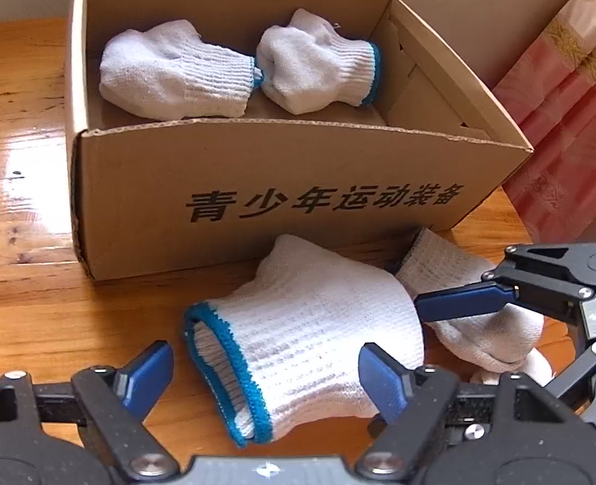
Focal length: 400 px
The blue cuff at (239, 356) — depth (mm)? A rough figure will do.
151 millimeters
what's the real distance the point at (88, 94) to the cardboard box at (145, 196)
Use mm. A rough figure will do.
169 millimeters
